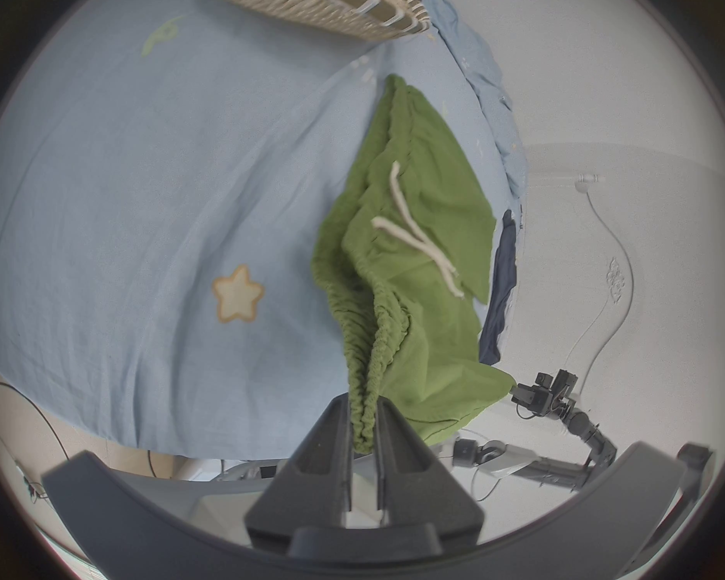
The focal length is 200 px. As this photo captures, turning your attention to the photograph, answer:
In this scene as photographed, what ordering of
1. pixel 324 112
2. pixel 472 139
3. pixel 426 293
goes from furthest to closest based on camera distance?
pixel 472 139 → pixel 426 293 → pixel 324 112

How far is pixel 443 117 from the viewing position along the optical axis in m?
0.268

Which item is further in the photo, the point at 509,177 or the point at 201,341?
the point at 509,177

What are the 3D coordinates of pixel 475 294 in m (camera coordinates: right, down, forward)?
(0.246, 0.010, 0.399)

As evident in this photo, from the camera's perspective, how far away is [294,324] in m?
0.148

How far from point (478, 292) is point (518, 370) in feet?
2.228

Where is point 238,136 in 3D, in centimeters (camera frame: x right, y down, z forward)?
(-8.0, -10.0, 9.6)

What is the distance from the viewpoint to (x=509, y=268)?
2.595 ft

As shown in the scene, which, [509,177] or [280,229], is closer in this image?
[280,229]

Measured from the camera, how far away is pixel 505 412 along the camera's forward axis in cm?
69.5

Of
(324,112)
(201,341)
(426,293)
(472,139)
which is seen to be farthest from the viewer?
(472,139)

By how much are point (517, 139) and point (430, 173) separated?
79.8 cm

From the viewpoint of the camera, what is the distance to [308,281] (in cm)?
15.1

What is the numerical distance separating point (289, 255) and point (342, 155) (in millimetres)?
98

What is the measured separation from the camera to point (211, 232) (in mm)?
100

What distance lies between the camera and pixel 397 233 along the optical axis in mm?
175

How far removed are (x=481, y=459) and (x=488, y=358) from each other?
0.329m

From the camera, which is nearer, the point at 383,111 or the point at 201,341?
the point at 201,341

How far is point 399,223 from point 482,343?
534 mm

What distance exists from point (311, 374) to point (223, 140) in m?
0.188

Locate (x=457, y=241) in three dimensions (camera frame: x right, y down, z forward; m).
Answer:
(0.150, -0.076, 0.292)

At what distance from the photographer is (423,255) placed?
207mm

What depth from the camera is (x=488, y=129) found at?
46.7 centimetres
